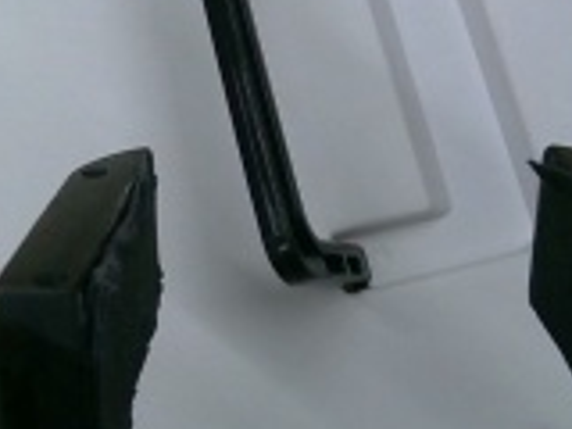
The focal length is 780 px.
Work out how far the handle at pixel (248, 87) is from the lid at pixel (62, 26).
A. 106 millimetres
B. 69 millimetres
B
Work out how far the point at (19, 66) is from the point at (91, 352).
A. 227 millimetres
B. 147 millimetres
C. 95 millimetres
B
Work out how far the point at (534, 44) is from the point at (44, 362).
A. 542 millimetres
B. 309 millimetres
C. 176 millimetres
D. 100 millimetres
C
Work out how far the point at (309, 423) is from the point at (387, 402).
A. 91 millimetres
B. 42 millimetres
C. 19 millimetres
D. 9 millimetres
C
What distance separates the handle at pixel (248, 87) from the camera?
A. 91 millimetres
B. 163 millimetres
C. 293 millimetres
D. 526 millimetres
B
